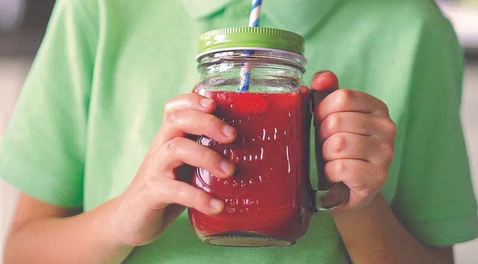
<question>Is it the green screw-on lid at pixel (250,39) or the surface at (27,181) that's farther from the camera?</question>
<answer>the surface at (27,181)</answer>
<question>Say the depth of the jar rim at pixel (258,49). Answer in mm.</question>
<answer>approx. 442 millimeters</answer>
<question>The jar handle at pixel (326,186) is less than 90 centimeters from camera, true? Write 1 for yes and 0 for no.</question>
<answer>1</answer>
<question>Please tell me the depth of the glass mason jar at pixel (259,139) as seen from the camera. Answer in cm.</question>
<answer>approx. 45.6 centimeters</answer>
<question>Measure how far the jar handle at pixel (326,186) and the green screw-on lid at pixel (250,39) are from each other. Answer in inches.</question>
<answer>approx. 4.7 inches</answer>
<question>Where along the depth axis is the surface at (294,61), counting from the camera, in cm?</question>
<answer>approx. 47.2 centimeters</answer>
